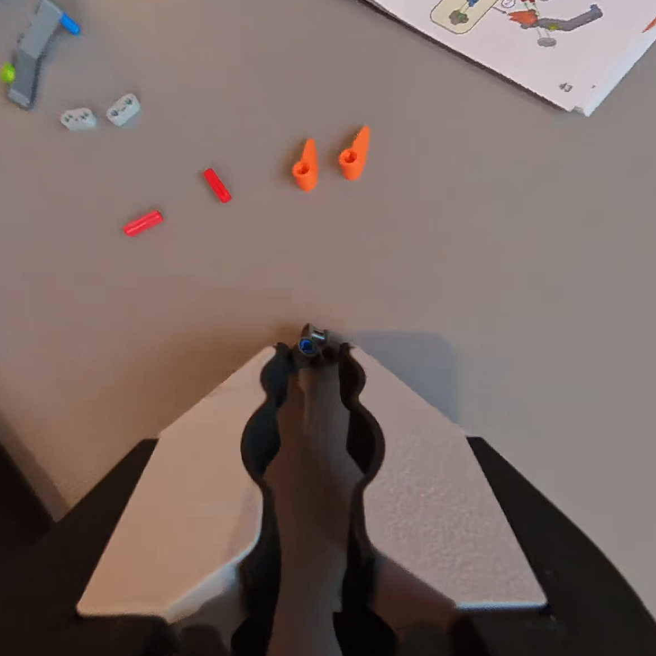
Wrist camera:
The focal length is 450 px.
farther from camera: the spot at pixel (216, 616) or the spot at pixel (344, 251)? I think the spot at pixel (344, 251).
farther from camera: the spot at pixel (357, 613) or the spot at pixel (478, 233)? I think the spot at pixel (478, 233).
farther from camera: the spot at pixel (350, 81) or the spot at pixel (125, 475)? I think the spot at pixel (350, 81).
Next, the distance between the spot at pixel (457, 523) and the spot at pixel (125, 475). I get 61 millimetres.
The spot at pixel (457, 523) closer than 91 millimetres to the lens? Yes
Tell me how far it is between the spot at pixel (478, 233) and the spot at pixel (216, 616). approx 144 millimetres
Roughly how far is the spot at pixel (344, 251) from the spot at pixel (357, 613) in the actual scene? Estimated: 122 millimetres.
